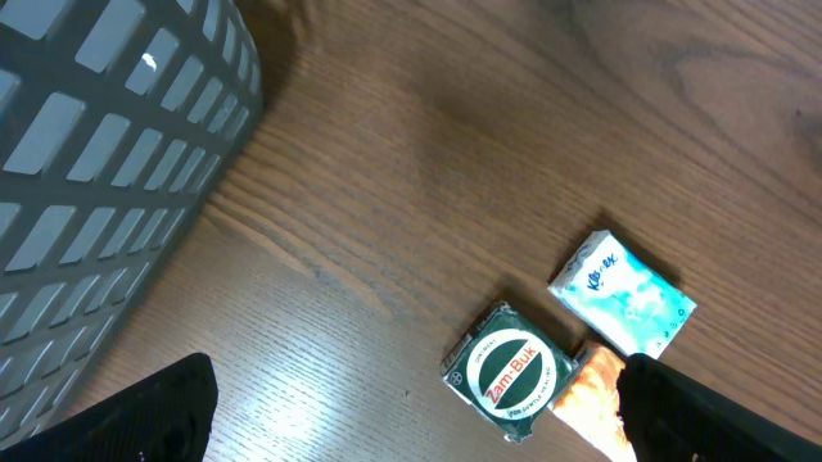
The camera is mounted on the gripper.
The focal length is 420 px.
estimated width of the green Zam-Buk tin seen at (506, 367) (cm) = 6.5
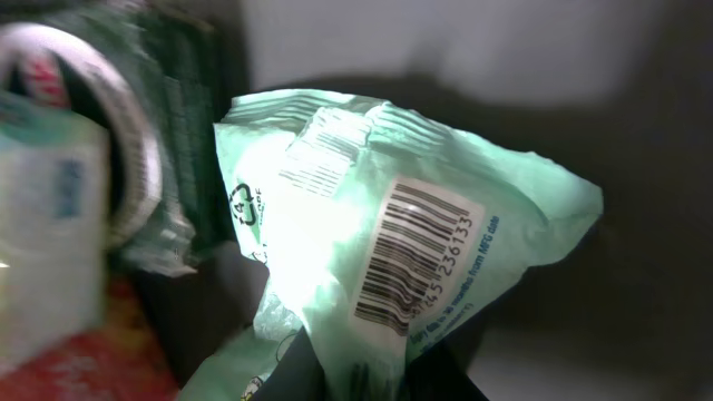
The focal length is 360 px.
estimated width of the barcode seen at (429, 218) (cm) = 1.7
